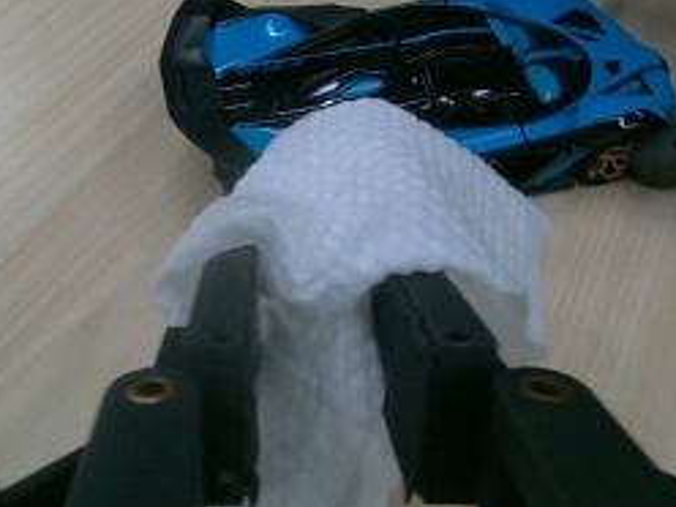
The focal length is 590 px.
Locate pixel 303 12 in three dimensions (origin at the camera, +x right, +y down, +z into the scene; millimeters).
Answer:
(-10, -71, 174)

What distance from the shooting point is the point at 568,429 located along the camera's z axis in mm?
66

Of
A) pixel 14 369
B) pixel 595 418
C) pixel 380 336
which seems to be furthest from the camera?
pixel 14 369

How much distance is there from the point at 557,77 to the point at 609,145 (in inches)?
0.96

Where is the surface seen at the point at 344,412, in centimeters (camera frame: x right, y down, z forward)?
(0.1, 2.5, 9.5)

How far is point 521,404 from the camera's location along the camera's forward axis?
0.227 ft

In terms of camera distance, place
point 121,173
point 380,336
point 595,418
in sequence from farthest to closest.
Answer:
point 121,173 > point 380,336 > point 595,418

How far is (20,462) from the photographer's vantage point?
0.126 m

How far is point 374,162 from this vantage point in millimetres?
108

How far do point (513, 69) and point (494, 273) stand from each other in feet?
0.298

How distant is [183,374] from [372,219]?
0.043 metres

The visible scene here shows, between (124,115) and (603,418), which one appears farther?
(124,115)

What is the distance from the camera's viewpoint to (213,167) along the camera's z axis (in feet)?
0.572

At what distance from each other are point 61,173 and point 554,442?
0.155 m

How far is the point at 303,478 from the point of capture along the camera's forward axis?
0.317 feet

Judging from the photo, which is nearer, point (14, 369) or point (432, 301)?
point (432, 301)

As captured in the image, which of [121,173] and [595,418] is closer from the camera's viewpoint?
[595,418]

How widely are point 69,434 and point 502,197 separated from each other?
0.368ft

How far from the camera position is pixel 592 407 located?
0.229 ft

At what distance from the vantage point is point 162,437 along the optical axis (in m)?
0.060

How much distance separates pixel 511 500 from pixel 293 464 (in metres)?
0.039

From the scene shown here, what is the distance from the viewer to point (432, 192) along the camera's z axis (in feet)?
0.344

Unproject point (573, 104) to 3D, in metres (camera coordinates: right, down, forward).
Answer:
(0.065, -0.042, 0.176)
